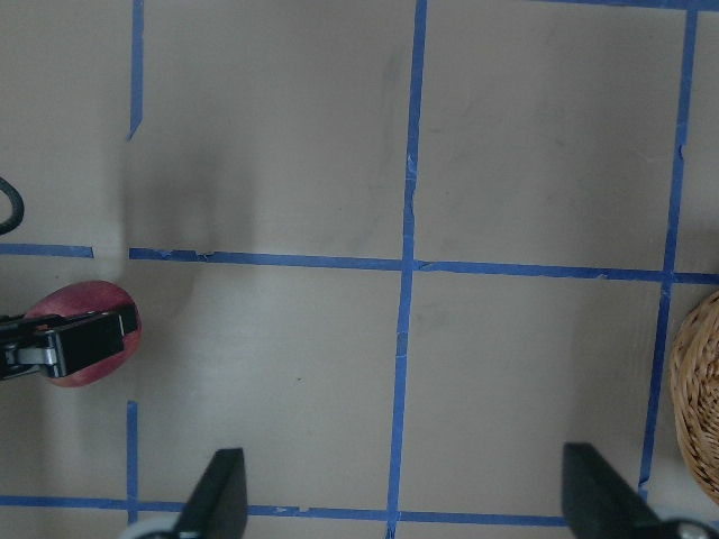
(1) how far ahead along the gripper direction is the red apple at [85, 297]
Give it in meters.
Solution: Around 0.252 meters.
